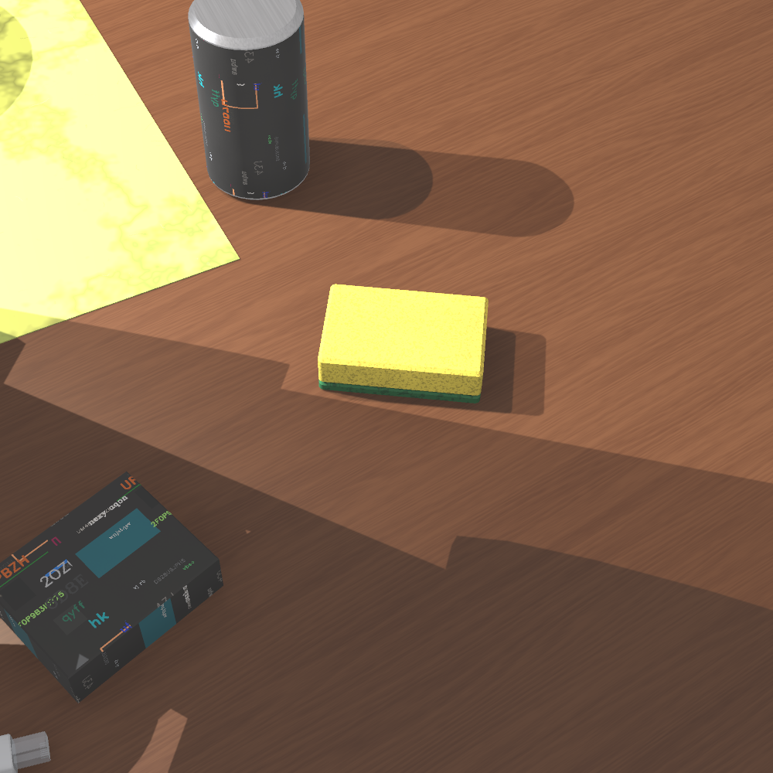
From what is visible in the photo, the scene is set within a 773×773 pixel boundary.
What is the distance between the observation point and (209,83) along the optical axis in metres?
0.73

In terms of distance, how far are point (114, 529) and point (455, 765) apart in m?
0.20

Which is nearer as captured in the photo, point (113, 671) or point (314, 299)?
point (113, 671)

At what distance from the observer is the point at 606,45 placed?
902 mm

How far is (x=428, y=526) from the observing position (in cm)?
64.9

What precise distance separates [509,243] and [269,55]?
0.18 m

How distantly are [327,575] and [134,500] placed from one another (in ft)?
0.34

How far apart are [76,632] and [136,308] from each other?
226 millimetres

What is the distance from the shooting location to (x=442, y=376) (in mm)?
682

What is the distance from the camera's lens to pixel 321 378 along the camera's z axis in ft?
2.28

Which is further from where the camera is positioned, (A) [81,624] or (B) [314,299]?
(B) [314,299]

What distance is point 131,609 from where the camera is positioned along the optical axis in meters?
0.59

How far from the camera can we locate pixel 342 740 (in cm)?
57.7

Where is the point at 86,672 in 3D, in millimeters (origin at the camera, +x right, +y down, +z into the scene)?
(-137, 130, 574)

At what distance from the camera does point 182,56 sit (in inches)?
34.92

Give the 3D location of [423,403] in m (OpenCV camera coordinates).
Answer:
(0.020, 0.010, 0.698)
